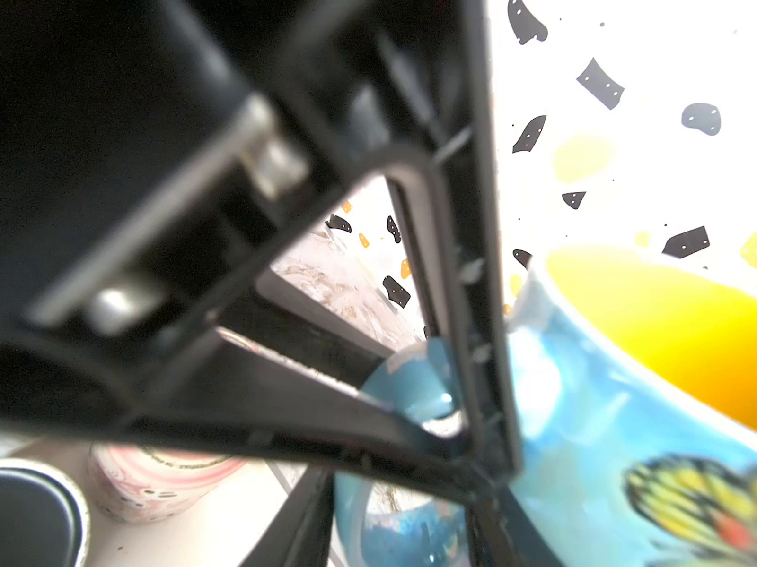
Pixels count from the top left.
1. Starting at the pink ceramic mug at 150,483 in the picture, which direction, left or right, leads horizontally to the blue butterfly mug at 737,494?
right
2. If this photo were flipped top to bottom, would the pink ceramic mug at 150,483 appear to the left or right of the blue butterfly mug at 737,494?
left
